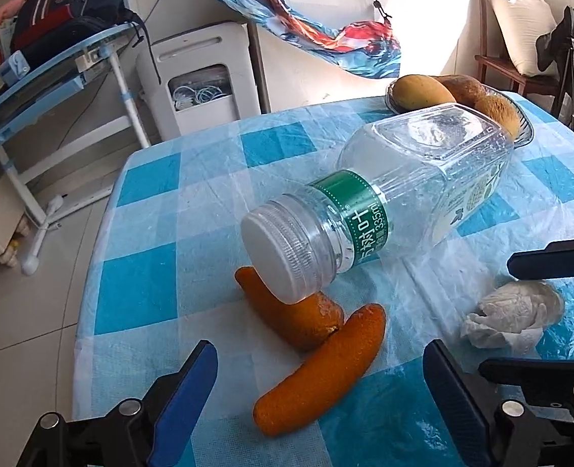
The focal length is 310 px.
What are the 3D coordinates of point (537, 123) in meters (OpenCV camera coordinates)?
(0.272, -0.133, 0.247)

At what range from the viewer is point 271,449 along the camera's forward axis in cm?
9.9

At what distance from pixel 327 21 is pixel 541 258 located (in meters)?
0.971

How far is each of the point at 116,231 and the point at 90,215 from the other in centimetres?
103.5

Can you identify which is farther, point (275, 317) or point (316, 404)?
point (275, 317)

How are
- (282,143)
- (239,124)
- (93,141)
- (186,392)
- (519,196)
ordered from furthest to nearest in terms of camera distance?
(93,141)
(239,124)
(282,143)
(519,196)
(186,392)

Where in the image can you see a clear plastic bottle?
(400,186)

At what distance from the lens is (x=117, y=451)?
5.3 cm

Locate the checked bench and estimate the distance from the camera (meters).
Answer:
(158, 278), 0.168 meters

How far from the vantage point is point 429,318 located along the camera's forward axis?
12.8 cm

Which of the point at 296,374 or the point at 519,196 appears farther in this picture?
the point at 519,196

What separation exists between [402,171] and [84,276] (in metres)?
0.973

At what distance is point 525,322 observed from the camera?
99 mm

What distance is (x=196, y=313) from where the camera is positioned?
0.149 m

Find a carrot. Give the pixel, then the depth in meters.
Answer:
(289, 308), 0.124 meters

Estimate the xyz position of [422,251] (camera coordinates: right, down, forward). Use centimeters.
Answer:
(6.5, 0.8, 14.1)

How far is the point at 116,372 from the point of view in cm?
12.9

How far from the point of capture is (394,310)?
0.134m

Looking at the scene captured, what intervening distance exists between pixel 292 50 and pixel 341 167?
923 mm

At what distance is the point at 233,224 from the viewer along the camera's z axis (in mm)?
190
